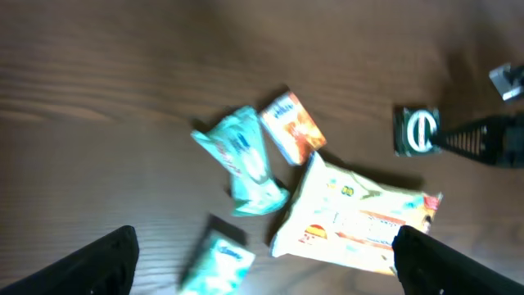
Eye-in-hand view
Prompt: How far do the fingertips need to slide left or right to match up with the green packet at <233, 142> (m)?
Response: Left by 0.03 m.

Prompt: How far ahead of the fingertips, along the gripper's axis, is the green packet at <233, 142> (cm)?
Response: 19 cm.

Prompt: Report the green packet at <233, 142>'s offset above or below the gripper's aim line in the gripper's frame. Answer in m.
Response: Down by 0.05 m.

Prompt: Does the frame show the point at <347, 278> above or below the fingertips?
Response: Below.

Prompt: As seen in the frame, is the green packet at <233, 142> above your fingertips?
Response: Yes.

